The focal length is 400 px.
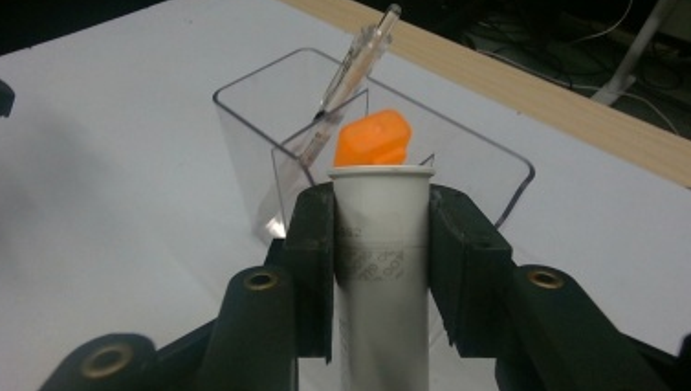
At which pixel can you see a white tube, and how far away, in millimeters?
(383, 278), 84 millimeters

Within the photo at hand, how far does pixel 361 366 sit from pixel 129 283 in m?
0.191

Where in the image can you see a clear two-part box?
(250, 140)

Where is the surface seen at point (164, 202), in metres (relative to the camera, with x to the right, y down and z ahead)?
(-0.122, 0.005, 0.267)

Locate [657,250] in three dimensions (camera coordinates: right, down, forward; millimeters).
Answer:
(194, 34, 246)

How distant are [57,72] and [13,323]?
256 millimetres

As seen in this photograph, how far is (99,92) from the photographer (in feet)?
1.137

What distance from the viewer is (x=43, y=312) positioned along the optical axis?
0.705 feet

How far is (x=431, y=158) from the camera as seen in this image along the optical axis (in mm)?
185

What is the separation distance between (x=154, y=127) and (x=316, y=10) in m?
0.274

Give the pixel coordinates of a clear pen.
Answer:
(347, 76)

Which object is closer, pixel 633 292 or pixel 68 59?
pixel 633 292

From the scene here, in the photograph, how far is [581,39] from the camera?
5.454 ft

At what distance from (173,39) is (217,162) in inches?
7.75

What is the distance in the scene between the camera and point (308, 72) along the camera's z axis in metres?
0.208

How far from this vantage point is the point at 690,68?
4.975 ft

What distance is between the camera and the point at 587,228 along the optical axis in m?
0.257

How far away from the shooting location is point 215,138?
30.9cm

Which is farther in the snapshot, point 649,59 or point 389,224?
point 649,59
